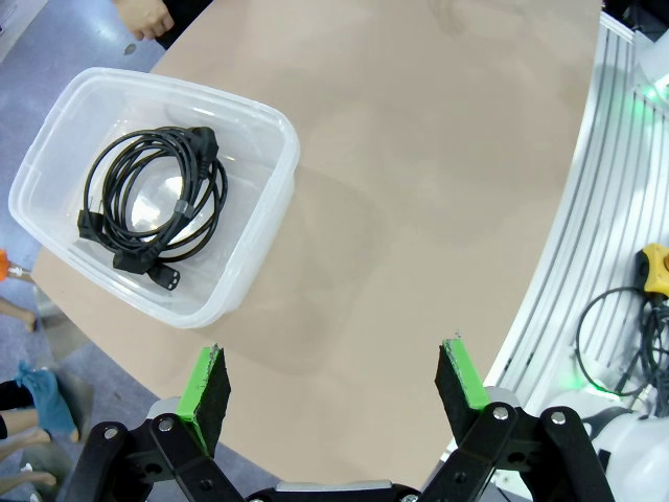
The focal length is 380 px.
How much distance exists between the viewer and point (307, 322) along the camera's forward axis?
0.40 metres

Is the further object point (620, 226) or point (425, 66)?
point (620, 226)

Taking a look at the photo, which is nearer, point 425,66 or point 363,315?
point 363,315

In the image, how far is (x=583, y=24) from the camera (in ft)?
1.50

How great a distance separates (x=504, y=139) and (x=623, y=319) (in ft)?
1.26

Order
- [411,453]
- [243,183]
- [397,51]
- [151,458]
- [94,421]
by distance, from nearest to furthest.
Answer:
[151,458] < [411,453] < [243,183] < [397,51] < [94,421]

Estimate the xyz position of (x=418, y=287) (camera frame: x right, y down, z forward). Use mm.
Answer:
(91, 31, 397)

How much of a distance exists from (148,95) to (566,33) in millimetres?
620

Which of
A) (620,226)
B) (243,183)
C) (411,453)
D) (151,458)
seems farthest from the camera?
(620,226)

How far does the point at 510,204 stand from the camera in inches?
16.03

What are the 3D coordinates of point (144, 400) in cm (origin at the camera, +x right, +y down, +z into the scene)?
(-72.5, 54.7, 126.4)

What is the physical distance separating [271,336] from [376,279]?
128mm

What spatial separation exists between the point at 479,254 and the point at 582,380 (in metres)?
0.32

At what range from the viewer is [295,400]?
382mm

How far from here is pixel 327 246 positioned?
1.353ft

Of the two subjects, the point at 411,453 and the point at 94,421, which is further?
the point at 94,421

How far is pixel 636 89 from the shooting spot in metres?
0.57

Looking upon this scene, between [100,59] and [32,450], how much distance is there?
2.10 meters

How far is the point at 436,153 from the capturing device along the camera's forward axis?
425 mm

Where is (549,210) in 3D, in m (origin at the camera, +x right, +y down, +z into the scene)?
(0.259, -0.056, 0.402)

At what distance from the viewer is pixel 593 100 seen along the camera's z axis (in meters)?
0.58

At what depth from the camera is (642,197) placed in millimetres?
540

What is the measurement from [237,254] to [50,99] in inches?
89.44
